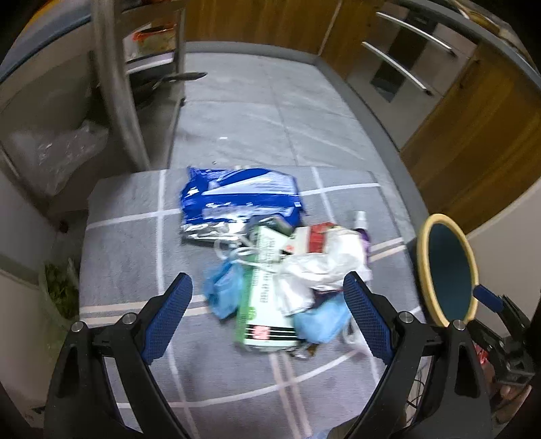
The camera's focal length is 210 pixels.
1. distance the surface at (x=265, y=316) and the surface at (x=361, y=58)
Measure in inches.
roughly 48.2 in
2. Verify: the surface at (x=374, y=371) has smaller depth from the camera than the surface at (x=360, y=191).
yep
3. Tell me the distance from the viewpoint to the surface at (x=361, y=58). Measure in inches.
roughly 29.9 in
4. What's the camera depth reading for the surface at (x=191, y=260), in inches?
roughly 9.2 in
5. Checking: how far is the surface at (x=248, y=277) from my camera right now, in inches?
roughly 8.0 in
